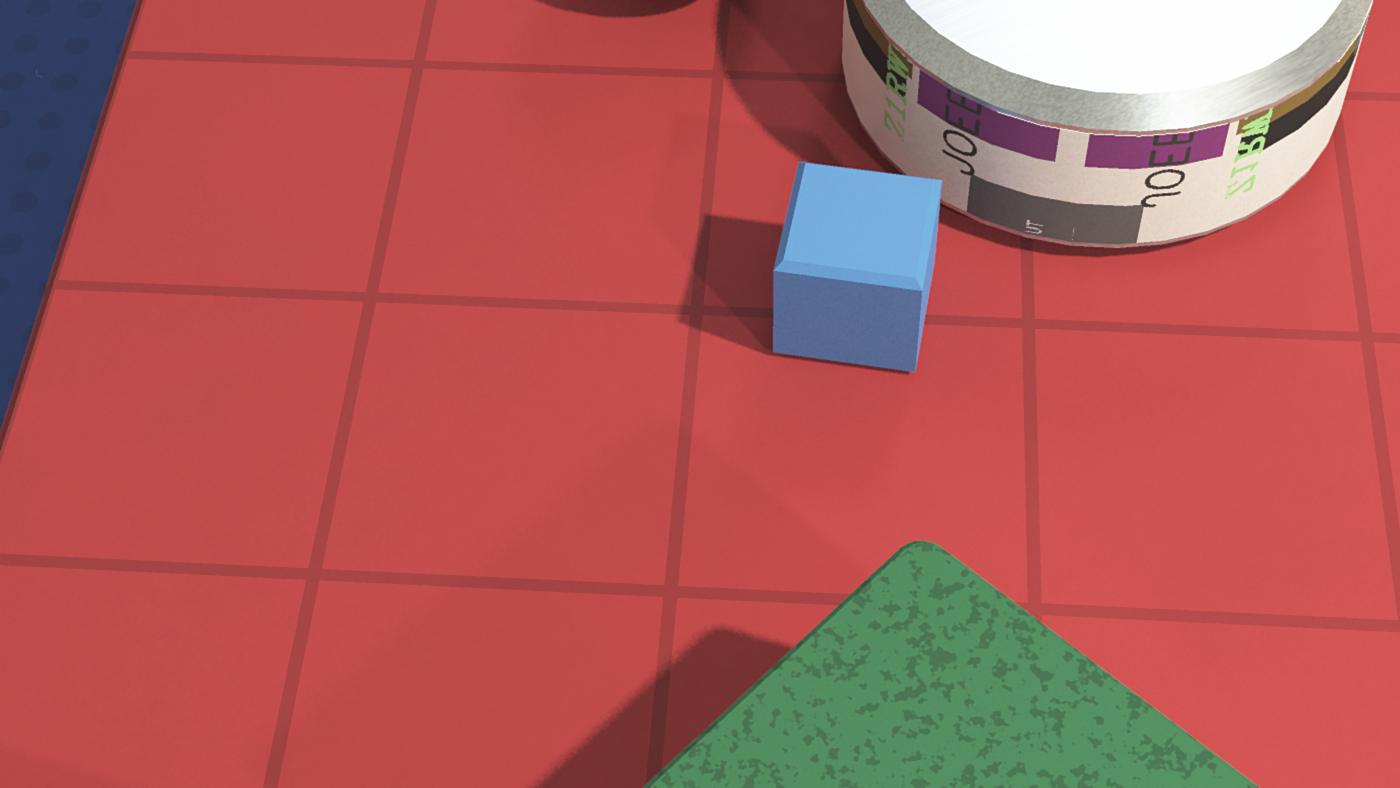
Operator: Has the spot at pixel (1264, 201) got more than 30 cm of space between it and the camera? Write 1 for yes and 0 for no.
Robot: 1
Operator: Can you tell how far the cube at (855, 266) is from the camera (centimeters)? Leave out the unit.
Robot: 33.3
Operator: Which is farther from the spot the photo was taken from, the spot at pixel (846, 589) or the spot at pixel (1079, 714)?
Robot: spot at pixel (846, 589)
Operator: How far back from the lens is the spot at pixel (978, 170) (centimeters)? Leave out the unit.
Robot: 35.3
